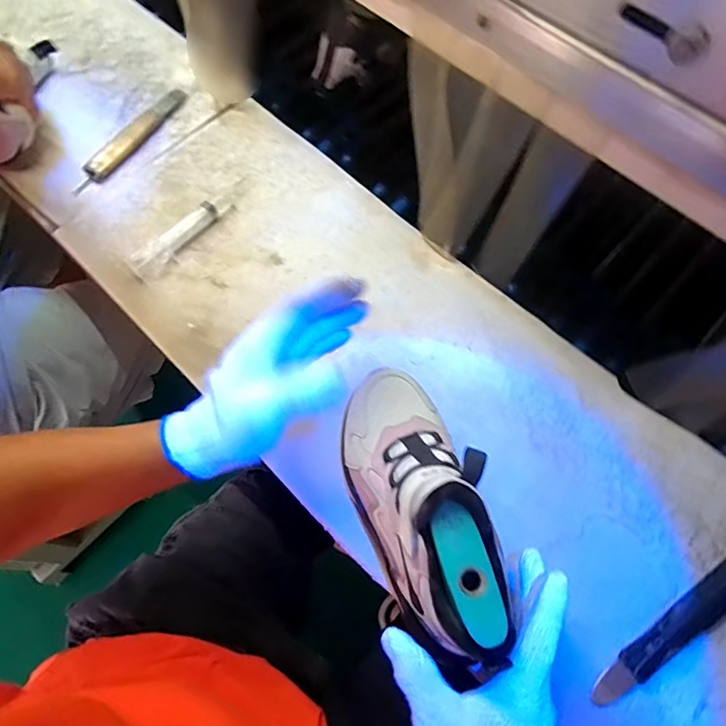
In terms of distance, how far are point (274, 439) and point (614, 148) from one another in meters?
0.313

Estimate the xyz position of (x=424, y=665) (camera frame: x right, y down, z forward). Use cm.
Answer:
(4.4, 21.6, 33.9)

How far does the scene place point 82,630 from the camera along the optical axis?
539mm

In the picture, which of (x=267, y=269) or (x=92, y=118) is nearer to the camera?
(x=267, y=269)

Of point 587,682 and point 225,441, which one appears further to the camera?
point 587,682

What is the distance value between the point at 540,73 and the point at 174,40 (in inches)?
22.71

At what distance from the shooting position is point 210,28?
1.946 ft

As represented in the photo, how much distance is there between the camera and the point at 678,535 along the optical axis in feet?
1.415

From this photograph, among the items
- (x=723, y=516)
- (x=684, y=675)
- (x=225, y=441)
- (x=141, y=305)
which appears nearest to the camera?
(x=225, y=441)

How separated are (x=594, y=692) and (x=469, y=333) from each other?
33.2 centimetres

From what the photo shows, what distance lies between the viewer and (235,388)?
338mm

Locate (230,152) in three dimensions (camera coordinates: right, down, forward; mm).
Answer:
(-163, -257, 618)

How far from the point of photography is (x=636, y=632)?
40.0 cm

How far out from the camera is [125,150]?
612mm

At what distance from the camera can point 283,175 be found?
60.3 centimetres

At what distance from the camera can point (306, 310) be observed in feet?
1.211

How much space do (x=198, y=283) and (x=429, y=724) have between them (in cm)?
45.5

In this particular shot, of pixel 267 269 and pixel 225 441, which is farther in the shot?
pixel 267 269

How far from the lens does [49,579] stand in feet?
3.440

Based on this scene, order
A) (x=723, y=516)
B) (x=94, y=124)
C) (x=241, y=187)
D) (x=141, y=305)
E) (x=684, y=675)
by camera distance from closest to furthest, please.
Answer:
1. (x=684, y=675)
2. (x=723, y=516)
3. (x=141, y=305)
4. (x=241, y=187)
5. (x=94, y=124)

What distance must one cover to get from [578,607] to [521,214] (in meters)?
0.353

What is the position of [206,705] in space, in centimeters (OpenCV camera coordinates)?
(-13.1, 28.7, 39.8)

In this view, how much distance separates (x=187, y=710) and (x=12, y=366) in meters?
0.503
